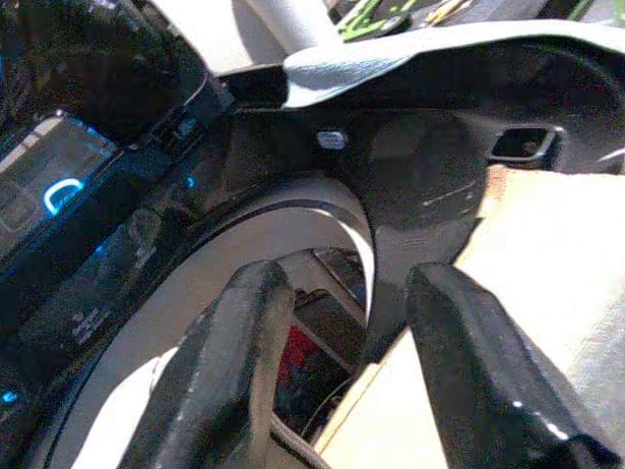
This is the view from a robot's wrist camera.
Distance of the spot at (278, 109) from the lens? The depth is 42.8 cm.
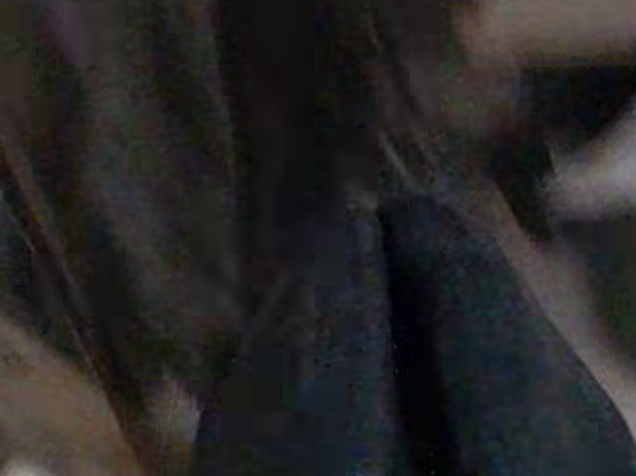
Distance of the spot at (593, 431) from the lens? The depth is 6.4 cm.
